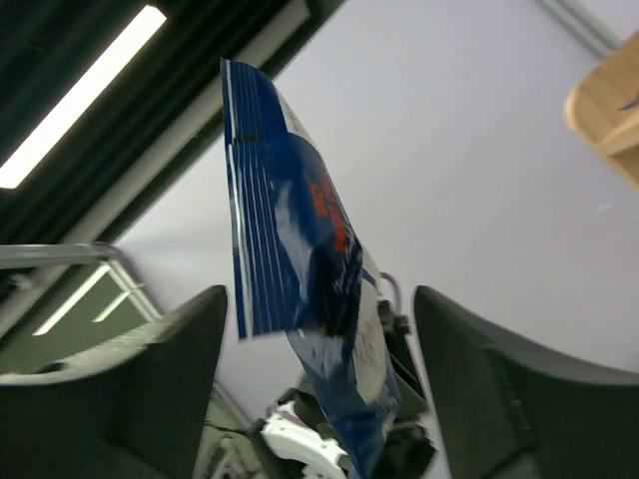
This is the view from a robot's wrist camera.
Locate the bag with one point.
(291, 240)
